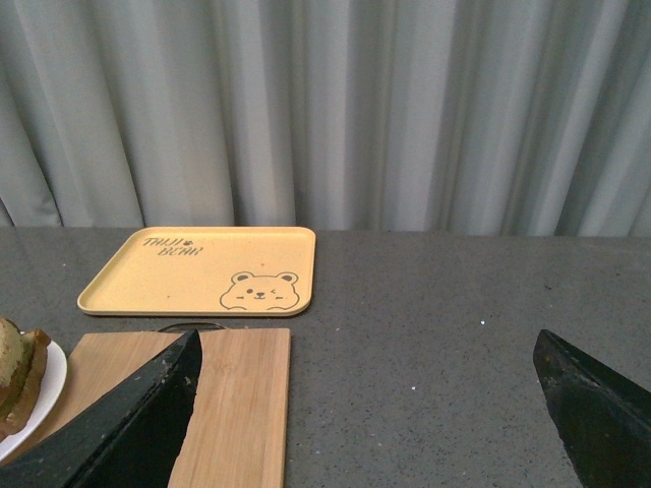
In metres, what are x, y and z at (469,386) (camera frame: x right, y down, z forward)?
(0.148, 0.143, 0.417)

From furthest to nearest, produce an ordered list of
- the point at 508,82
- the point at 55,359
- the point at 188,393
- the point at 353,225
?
the point at 353,225, the point at 508,82, the point at 55,359, the point at 188,393

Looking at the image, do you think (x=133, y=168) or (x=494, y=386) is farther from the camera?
(x=133, y=168)

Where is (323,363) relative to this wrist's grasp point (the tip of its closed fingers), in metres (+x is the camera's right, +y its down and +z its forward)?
(-0.010, 0.104, 0.347)

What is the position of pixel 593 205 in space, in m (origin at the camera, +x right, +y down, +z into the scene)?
(0.465, -0.075, 0.699)

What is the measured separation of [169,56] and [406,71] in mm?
345

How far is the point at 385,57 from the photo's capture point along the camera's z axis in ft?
2.03

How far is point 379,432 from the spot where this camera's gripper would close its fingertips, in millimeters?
311

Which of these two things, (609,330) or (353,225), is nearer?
(609,330)

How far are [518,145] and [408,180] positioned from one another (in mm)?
183

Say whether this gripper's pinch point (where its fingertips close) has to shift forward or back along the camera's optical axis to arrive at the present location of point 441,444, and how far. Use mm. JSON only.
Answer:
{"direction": "forward", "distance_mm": 260}

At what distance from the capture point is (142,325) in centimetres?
50.6

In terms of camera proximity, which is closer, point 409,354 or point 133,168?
point 409,354

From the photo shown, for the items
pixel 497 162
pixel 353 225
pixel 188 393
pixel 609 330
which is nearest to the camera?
pixel 188 393

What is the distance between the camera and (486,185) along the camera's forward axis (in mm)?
691

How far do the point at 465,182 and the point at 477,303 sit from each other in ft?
0.87

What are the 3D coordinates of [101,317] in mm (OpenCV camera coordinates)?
(-292, 89, 522)

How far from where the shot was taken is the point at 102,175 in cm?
66.7

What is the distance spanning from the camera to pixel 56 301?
0.55m

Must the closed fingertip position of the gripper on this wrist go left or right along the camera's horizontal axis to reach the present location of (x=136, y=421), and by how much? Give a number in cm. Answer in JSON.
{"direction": "left", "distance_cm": 4.2}

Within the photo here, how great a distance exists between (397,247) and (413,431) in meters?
0.35

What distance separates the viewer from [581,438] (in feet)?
0.28

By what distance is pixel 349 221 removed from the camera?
0.73m

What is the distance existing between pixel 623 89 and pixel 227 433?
2.369 ft

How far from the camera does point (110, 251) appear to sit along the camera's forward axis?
665 millimetres

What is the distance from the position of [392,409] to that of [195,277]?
1.140 feet

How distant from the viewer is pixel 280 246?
2.211 feet
